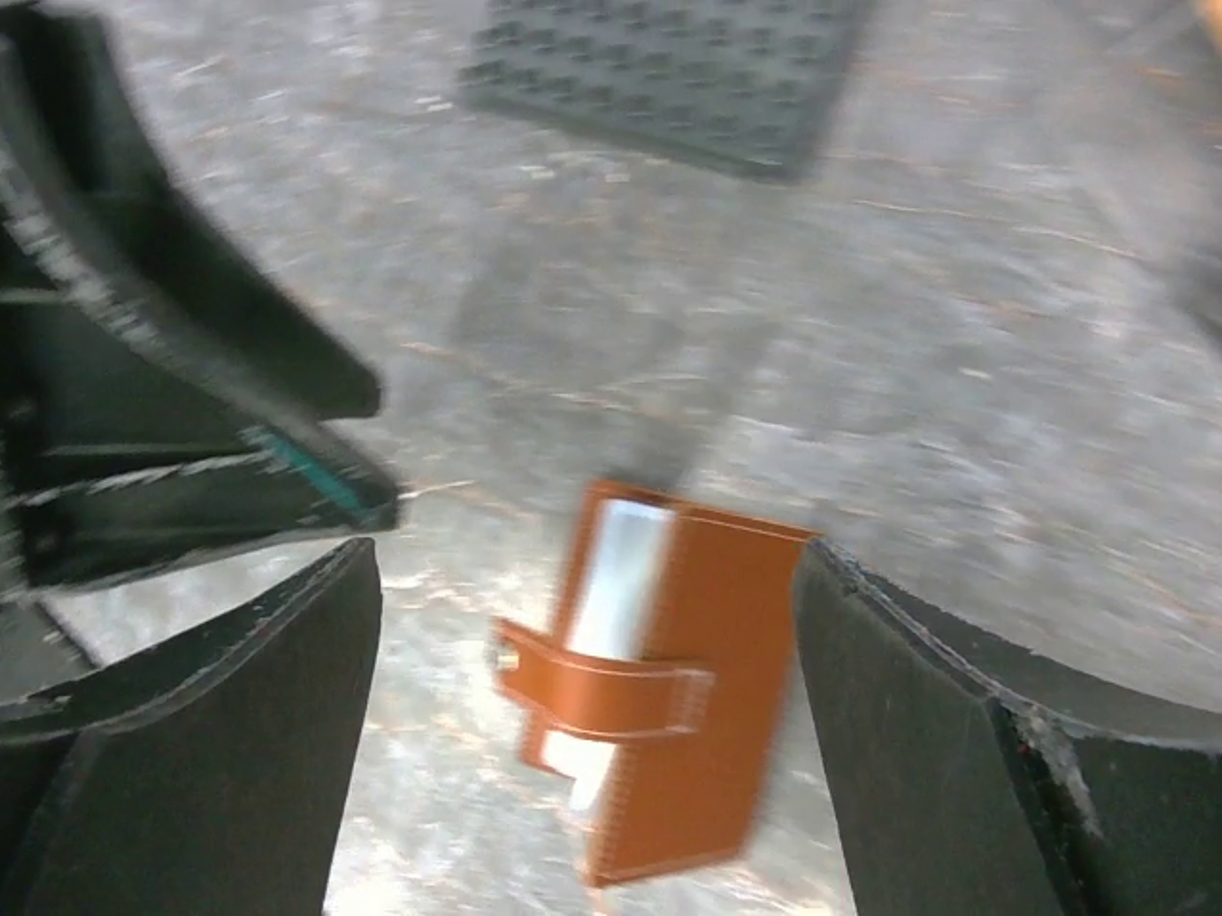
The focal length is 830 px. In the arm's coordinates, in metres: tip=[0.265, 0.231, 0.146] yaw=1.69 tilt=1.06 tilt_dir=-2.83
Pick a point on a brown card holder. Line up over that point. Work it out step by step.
Brown card holder: at (685, 704)
Where the gripper would land: (697, 562)
Offset right in the image ≈ -0.006 m
Offset up in the image ≈ -0.041 m
Image right, in the arm's axes = (cos(yaw), sin(yaw)) = (cos(1.69), sin(1.69)) = (-0.119, 0.993)
Image up, in the arm's axes = (-sin(yaw), cos(yaw)) = (-0.993, -0.119)
Move = offset right × image right + offset up × image up = -0.006 × (-0.119, 0.993) + (-0.041) × (-0.993, -0.119) = (0.041, -0.001) m
Target = tip + move = (0.265, 0.231) + (0.041, -0.001) = (0.306, 0.230) m
Distance to move = √(0.041² + (-0.001)²) = 0.041 m
Lined up before the move (within 0.02 m)? 0.041 ≥ 0.02, so no
